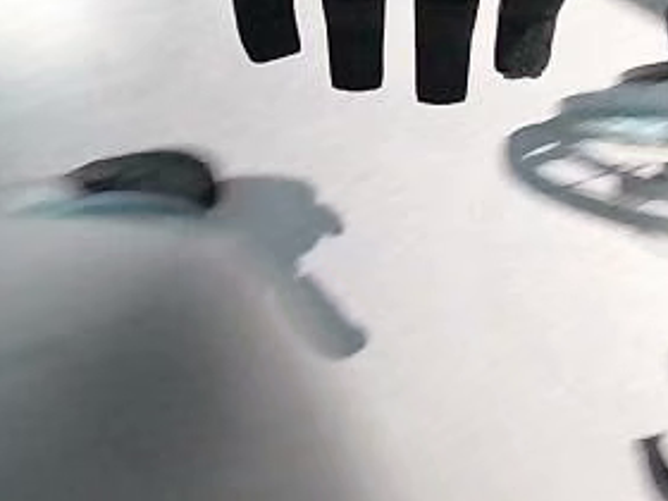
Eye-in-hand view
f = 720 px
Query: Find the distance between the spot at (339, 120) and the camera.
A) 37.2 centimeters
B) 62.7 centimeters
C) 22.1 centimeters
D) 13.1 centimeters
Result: B
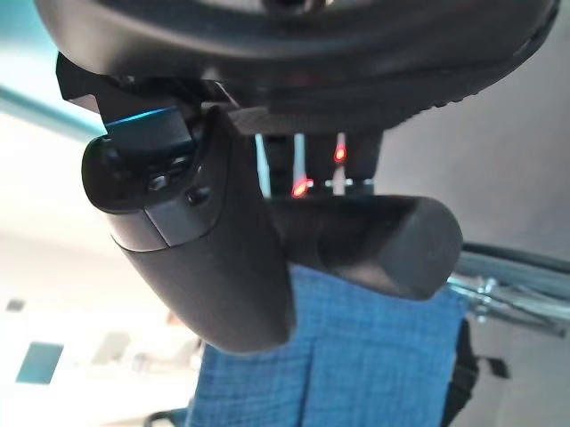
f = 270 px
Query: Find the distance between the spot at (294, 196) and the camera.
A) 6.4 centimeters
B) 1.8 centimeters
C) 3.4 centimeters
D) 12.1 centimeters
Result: D
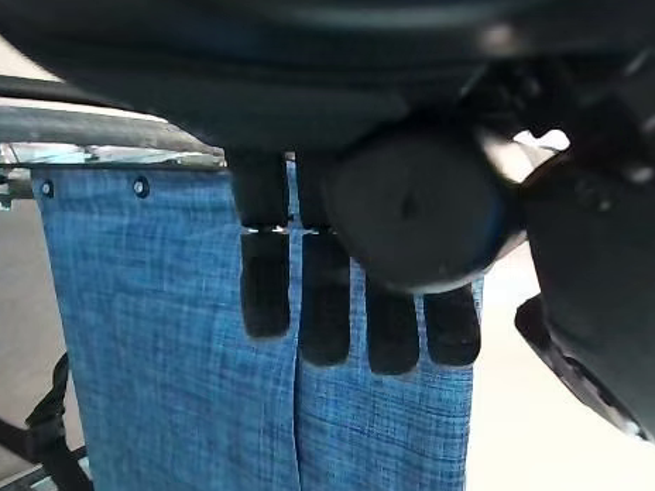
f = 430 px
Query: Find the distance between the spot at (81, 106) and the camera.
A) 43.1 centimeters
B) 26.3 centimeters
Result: B
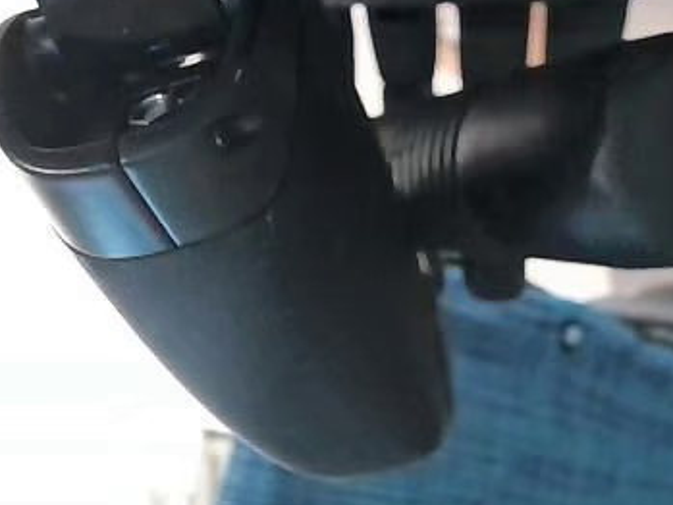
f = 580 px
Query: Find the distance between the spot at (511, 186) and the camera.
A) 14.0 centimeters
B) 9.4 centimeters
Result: B
